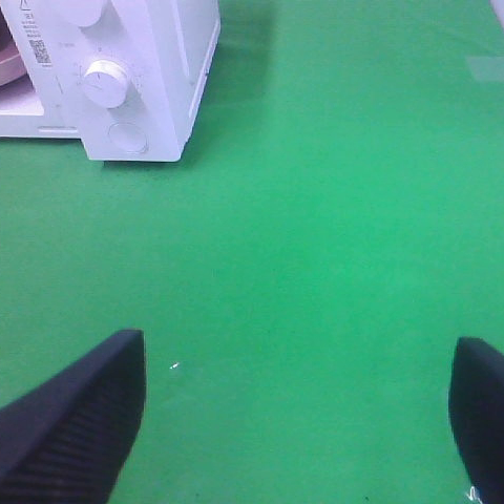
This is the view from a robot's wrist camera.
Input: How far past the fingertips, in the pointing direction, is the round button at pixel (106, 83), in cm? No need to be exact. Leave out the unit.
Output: 37
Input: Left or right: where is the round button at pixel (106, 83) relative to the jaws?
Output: left
